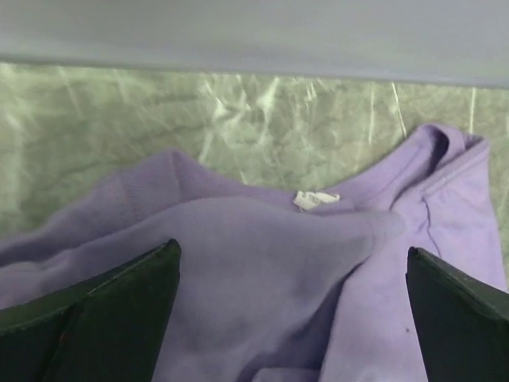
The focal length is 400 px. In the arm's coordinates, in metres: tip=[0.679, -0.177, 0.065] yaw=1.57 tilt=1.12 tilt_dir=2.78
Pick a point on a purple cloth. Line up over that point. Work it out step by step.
Purple cloth: at (290, 350)
Where the gripper would land: (255, 253)
Error right in the picture ≈ 0.024 m
Error up in the picture ≈ -0.045 m
Picture right, in the arm's axes = (cos(yaw), sin(yaw)) = (cos(1.57), sin(1.57)) = (0.001, 1.000)
Picture up, in the arm's axes = (-sin(yaw), cos(yaw)) = (-1.000, 0.001)
Move = error right * picture right + error up * picture up = 0.024 * (0.001, 1.000) + (-0.045) * (-1.000, 0.001) = (0.045, 0.024) m
Target = tip + move = (0.679, -0.177) + (0.045, 0.024) = (0.724, -0.153) m
Length of the move = sqrt(0.045^2 + 0.024^2) = 0.051 m
Lined up before the move (within 0.02 m)? 0.051 >= 0.02, so no
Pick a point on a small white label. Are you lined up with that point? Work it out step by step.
Small white label: at (307, 199)
Where the gripper would land: (255, 253)
Error right in the picture ≈ 0.034 m
Error up in the picture ≈ 0.027 m
Picture right, in the arm's axes = (cos(yaw), sin(yaw)) = (cos(1.57), sin(1.57)) = (0.001, 1.000)
Picture up, in the arm's axes = (-sin(yaw), cos(yaw)) = (-1.000, 0.001)
Move = error right * picture right + error up * picture up = 0.034 * (0.001, 1.000) + 0.027 * (-1.000, 0.001) = (-0.027, 0.034) m
Target = tip + move = (0.679, -0.177) + (-0.027, 0.034) = (0.652, -0.143) m
Length of the move = sqrt((-0.027)^2 + 0.034^2) = 0.043 m
Lined up (within 0.02 m)? 0.043 >= 0.02, so no
